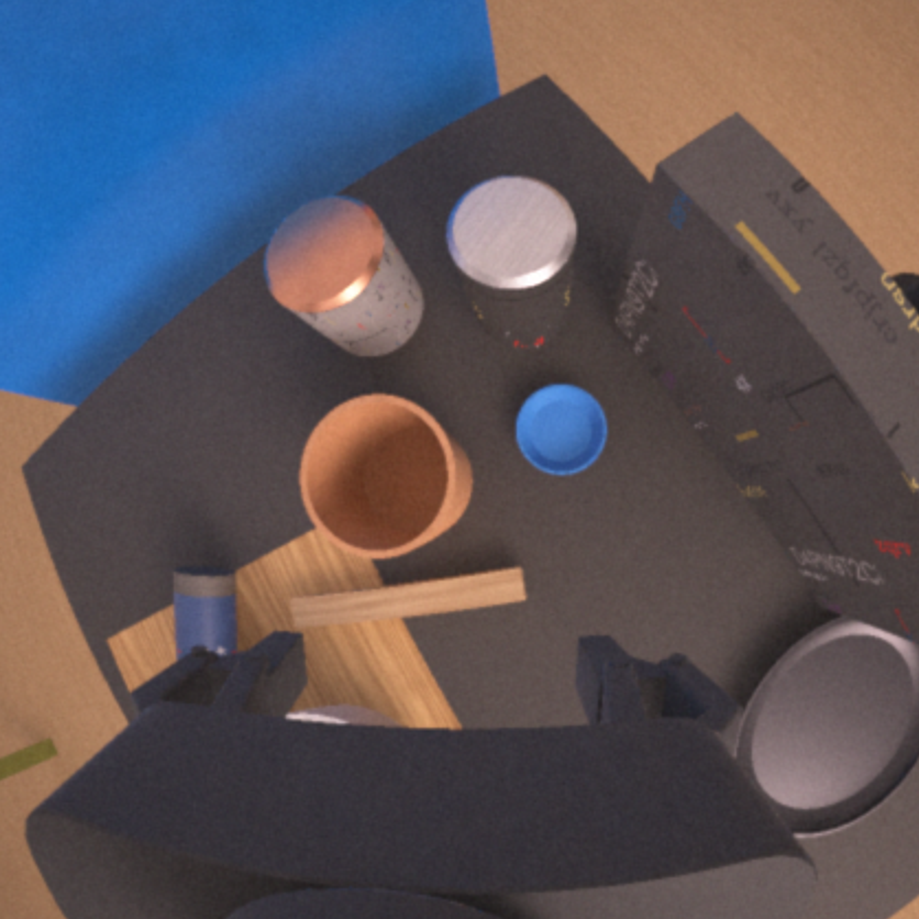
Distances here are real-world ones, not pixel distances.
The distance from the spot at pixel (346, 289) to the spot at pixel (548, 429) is 16.4 centimetres.
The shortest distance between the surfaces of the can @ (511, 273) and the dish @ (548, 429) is 3.1 centimetres.
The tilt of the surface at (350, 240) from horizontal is 0 degrees.
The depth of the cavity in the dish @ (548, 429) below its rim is 1.0 centimetres.
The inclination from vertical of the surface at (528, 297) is 0 degrees.
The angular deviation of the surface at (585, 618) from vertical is 90 degrees.
